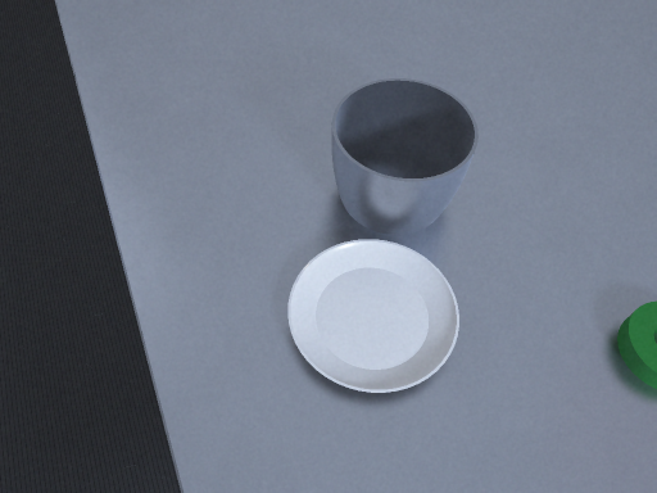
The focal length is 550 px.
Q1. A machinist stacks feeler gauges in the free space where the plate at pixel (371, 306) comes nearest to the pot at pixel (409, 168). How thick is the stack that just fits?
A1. about 0.5 inches

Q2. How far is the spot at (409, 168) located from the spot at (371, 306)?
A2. about 6.2 inches

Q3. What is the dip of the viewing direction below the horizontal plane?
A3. about 56 degrees

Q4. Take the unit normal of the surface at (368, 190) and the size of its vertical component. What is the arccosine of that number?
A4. about 87 degrees

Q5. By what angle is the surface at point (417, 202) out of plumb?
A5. about 3 degrees

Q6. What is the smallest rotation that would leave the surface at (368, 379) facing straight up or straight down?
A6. about 27 degrees

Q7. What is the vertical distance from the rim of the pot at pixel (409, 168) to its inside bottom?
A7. about 3.2 inches

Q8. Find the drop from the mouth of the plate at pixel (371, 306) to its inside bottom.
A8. about 0.4 inches

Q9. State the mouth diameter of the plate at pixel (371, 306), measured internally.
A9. about 5.2 inches

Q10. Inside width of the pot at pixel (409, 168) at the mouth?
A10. about 4.5 inches

